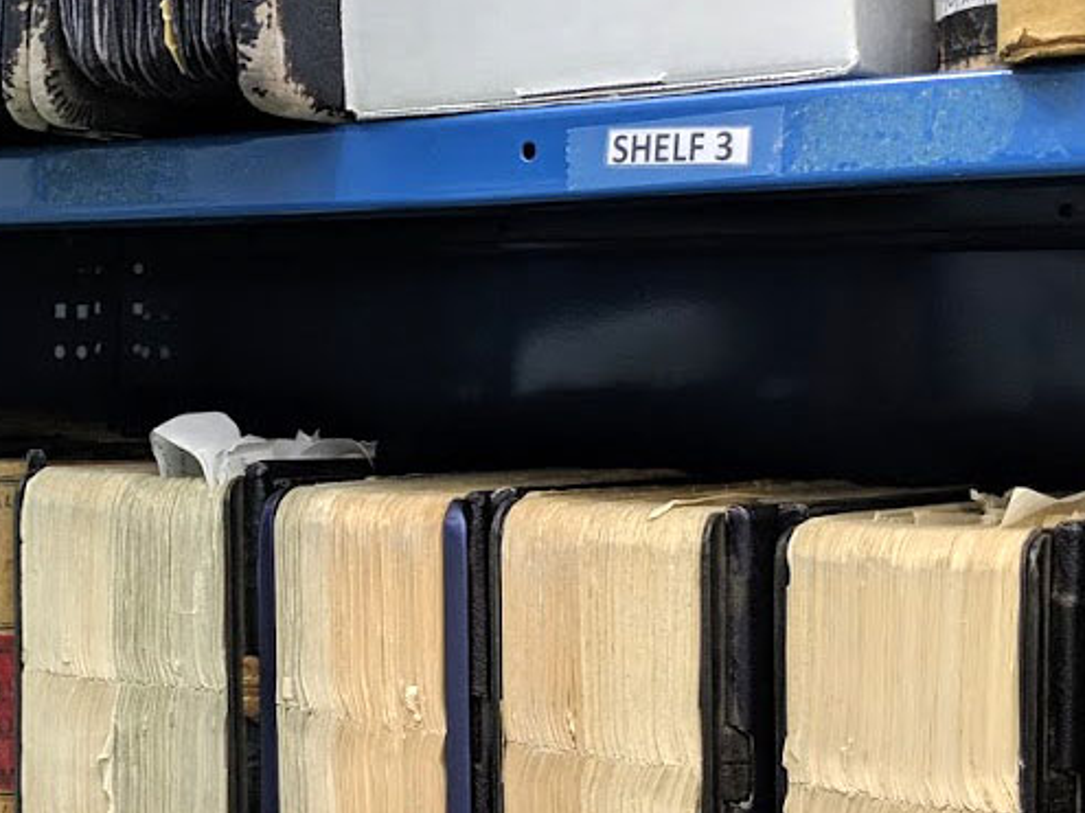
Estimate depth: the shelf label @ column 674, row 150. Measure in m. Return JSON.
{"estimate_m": 1.38}
